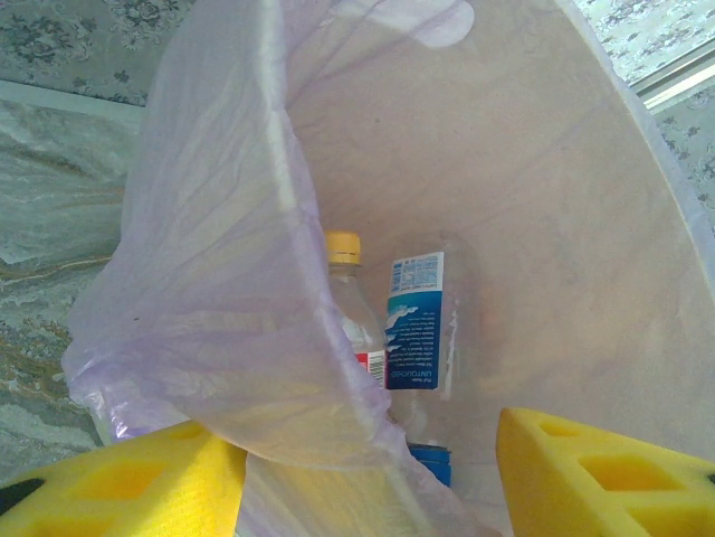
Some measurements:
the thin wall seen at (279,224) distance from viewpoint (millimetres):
74
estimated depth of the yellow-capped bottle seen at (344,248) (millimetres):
239
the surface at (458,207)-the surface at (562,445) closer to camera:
surface at (562,445)
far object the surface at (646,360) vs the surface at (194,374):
surface at (646,360)
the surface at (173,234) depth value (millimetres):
90
